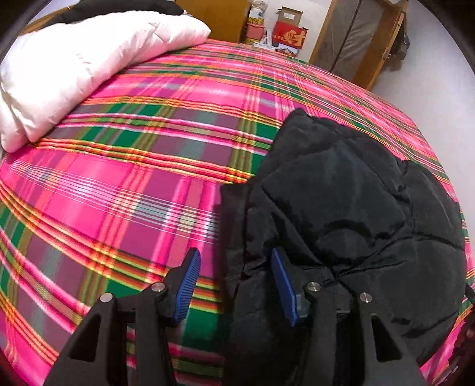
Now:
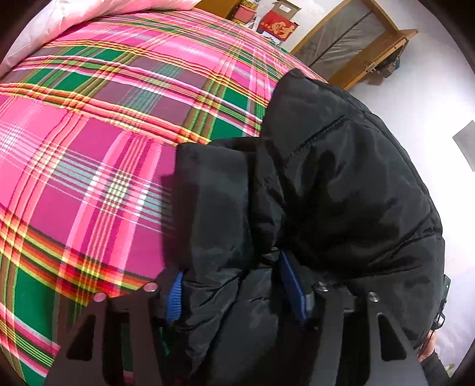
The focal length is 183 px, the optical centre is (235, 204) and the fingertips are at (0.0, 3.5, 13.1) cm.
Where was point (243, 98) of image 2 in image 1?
[272, 129]
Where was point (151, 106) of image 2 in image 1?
[200, 153]
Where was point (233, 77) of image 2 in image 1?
[260, 110]
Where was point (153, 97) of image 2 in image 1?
[200, 145]
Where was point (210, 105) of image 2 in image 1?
[246, 143]
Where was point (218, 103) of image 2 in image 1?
[252, 139]
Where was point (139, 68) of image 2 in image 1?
[181, 119]
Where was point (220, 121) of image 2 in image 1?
[256, 156]
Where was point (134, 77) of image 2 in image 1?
[179, 129]
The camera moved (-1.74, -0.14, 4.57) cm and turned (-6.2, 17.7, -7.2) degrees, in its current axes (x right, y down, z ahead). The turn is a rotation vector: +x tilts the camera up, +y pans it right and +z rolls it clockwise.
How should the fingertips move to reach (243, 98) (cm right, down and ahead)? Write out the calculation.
Match in image 1: (272, 129)
Lens distortion: too large to triangulate
Estimated depth ≈ 21.7 cm
Right of the camera ≈ 1.1 cm
Down from the camera ≈ -14.3 cm
Offset = (right, down, depth) - fingertips = (1.1, -14.3, 21.7) - (0.0, 3.5, 13.1) = (1.1, -17.8, 8.6) cm
Between the fingers? no
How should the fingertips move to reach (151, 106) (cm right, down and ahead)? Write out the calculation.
Match in image 1: (200, 153)
Lens distortion: too large to triangulate
Estimated depth ≈ 14.2 cm
Right of the camera ≈ -7.9 cm
Down from the camera ≈ -9.3 cm
Offset = (right, down, depth) - fingertips = (-7.9, -9.3, 14.2) - (0.0, 3.5, 13.1) = (-7.9, -12.8, 1.1) cm
Between the fingers? no
